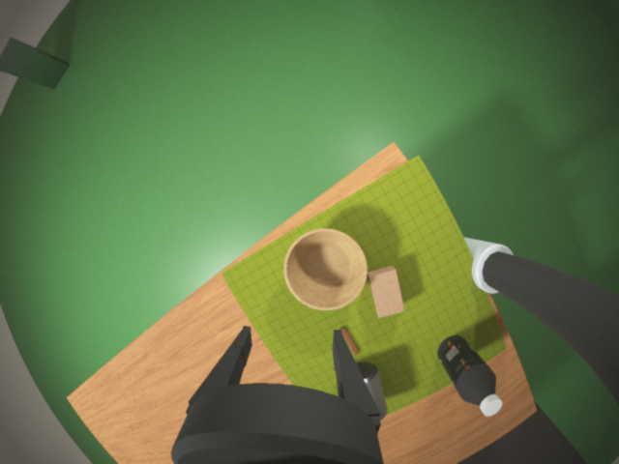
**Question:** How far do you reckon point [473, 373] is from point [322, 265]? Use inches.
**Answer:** 12 in

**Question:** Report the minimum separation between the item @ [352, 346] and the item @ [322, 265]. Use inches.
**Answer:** 3 in

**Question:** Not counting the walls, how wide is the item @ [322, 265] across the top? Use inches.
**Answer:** 5 in

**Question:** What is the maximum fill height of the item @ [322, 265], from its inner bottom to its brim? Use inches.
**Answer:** 2 in

